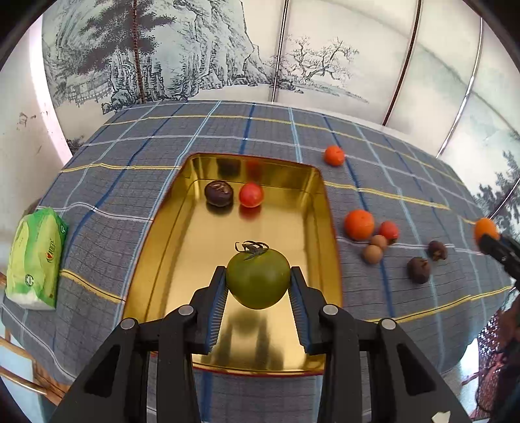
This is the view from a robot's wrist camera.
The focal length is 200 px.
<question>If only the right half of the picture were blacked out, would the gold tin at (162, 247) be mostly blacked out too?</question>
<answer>No.</answer>
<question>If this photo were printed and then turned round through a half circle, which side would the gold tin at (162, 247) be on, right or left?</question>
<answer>Right.</answer>
